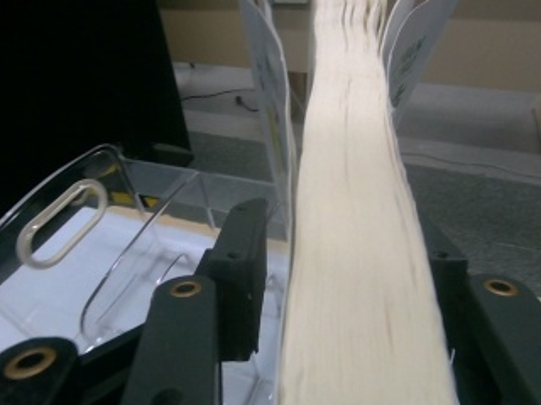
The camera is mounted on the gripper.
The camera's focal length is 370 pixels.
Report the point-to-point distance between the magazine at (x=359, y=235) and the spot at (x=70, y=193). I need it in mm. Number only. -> 276
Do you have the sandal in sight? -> No
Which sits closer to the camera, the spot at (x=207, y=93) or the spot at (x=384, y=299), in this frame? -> spot at (x=384, y=299)
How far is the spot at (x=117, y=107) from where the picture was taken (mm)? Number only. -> 1413
